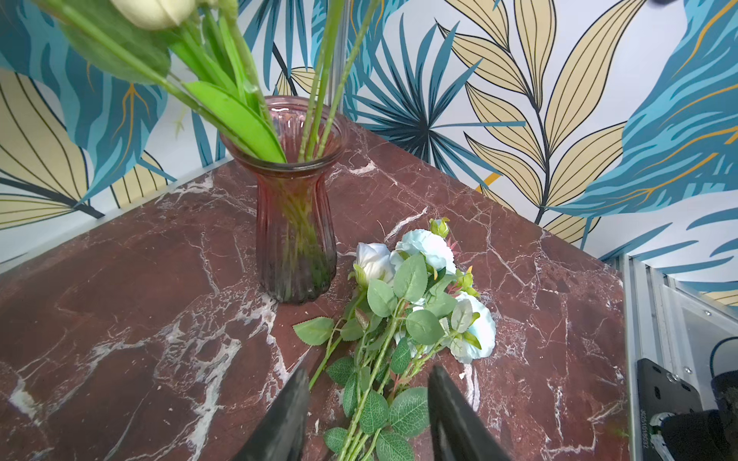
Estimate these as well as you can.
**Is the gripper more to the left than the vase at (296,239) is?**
No.

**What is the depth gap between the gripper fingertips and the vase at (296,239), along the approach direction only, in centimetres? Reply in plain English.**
The forward offset of the vase at (296,239) from the gripper's fingertips along the gripper's axis is 16.6 centimetres.

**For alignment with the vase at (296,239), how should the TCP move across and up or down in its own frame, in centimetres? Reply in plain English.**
The sideways and vertical offset from the gripper's axis to the vase at (296,239) is 7.3 centimetres to the left and 3.8 centimetres down.

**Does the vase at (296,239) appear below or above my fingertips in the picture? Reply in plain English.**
In the picture, the vase at (296,239) is above the fingertips.

